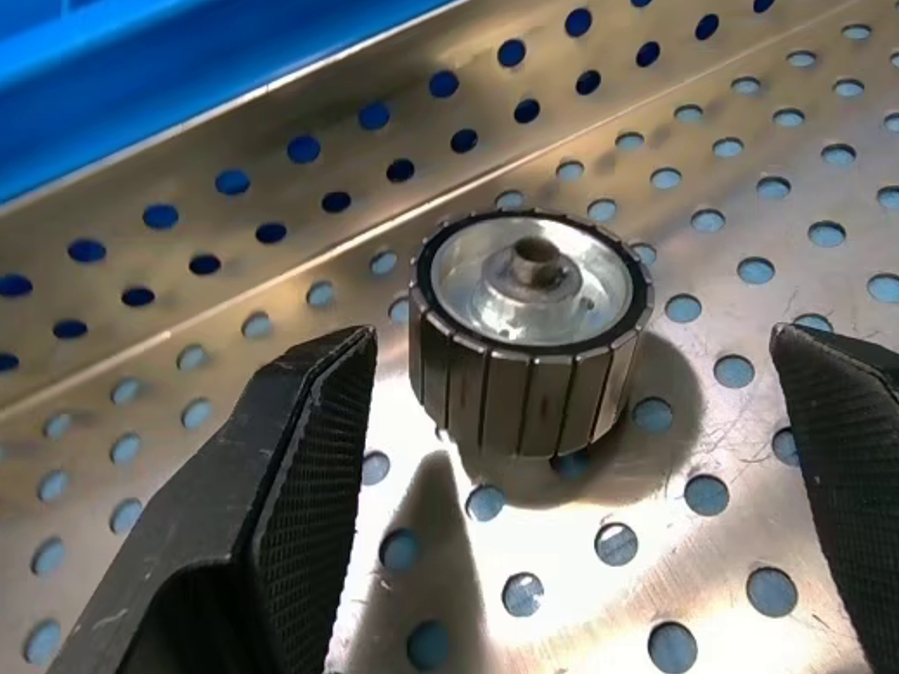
Query: What's the actual width across the flanged silver roller in centimeters?
Result: approximately 3.6 centimetres
